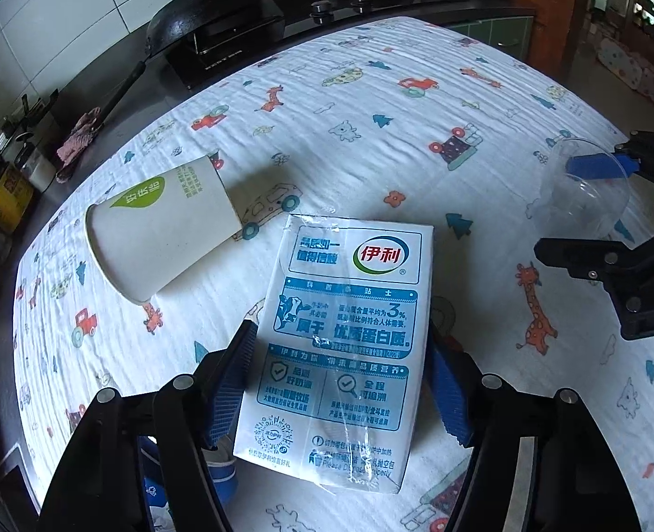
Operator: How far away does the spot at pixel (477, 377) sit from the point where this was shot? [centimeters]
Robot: 7.4 centimeters from the camera.
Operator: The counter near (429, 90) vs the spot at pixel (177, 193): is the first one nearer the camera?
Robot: No
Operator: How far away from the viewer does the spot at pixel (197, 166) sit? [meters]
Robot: About 0.142 meters.
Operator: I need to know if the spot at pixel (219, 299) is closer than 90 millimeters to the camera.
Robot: No
